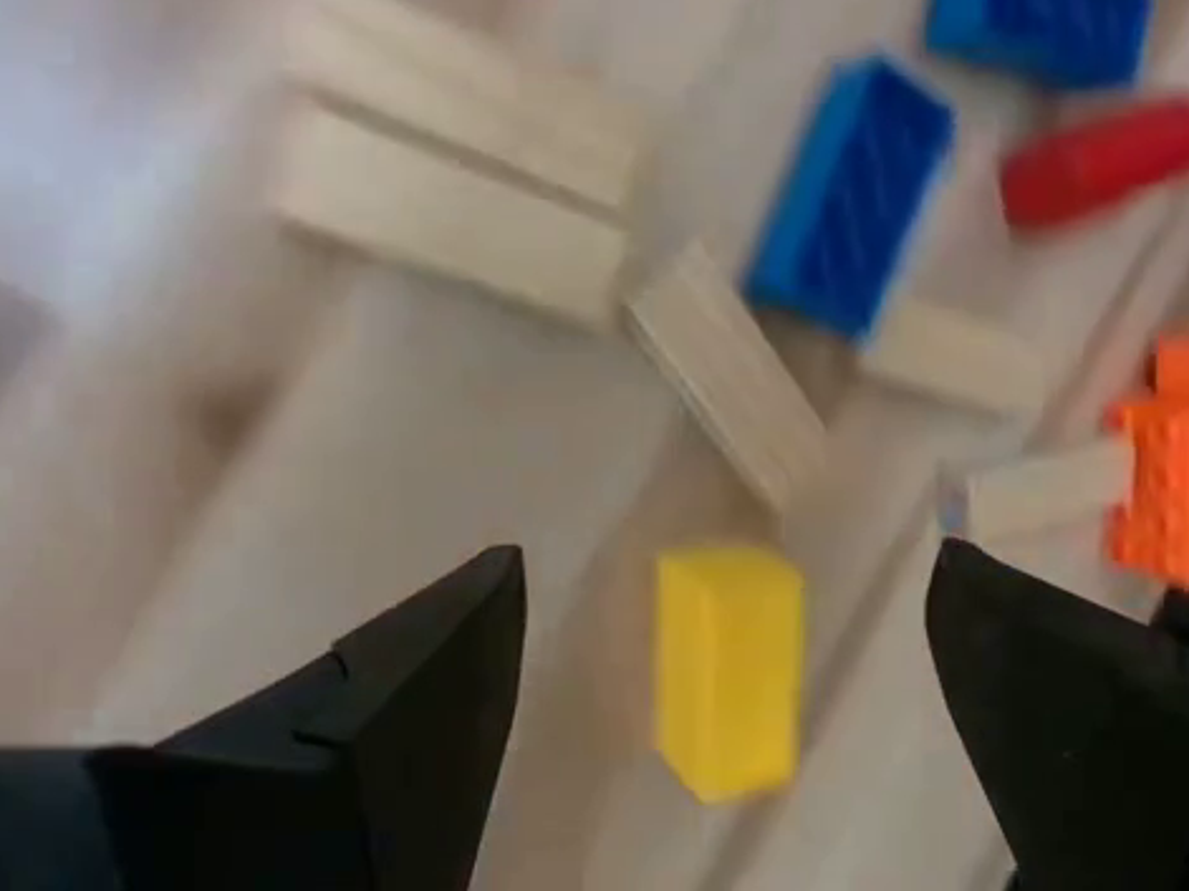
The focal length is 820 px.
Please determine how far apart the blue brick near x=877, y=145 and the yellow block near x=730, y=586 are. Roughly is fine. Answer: They're about 12 cm apart.
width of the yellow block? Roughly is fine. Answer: roughly 4 cm
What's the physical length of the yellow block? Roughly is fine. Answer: About 7 cm.
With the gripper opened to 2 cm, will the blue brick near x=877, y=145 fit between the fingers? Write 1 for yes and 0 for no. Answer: 0
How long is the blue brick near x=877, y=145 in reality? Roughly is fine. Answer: It comes to about 7 cm.
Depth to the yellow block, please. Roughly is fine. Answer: Roughly 21 cm from the viewpoint.
